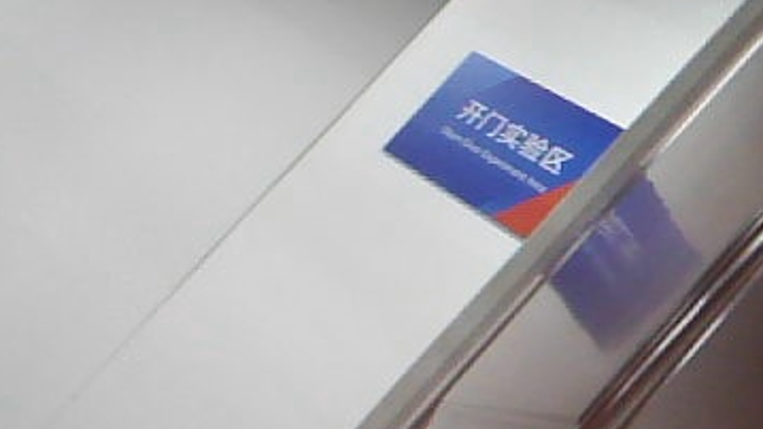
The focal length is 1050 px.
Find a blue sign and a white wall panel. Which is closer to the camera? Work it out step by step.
Blue sign: pixel (504, 141), depth ≈ 212.2 cm
White wall panel: pixel (49, 132), depth ≈ 356.6 cm
Comparison: 212.2 < 356.6
Closer to the camera: blue sign
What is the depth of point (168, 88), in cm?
346.2
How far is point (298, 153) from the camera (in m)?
3.08
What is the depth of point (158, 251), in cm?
318.7
